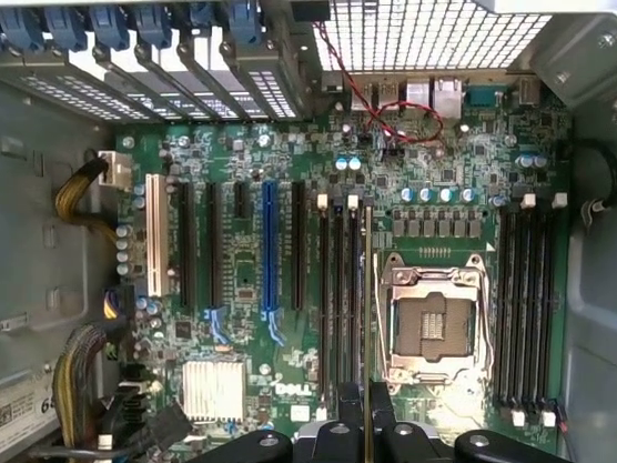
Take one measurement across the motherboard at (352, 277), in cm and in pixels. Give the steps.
Physical span: about 30.8 cm
Opposite edges: (134, 290), (565, 266)
Span in the image = sqrt((565 - 134)^2 + (290 - 266)^2) = 432 px
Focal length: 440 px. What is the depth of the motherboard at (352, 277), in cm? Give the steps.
Distance = focal length * physical span / span in the image = 440 * 30.8 / 432 = 31.4 cm
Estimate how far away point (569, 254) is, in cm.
29.8
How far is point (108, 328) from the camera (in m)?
0.257
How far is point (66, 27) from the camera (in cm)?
18.9
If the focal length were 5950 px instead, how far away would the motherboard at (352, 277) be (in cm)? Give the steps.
Distance = focal length * physical span / span in the image = 5950 * 30.8 / 432 = 424.2 cm
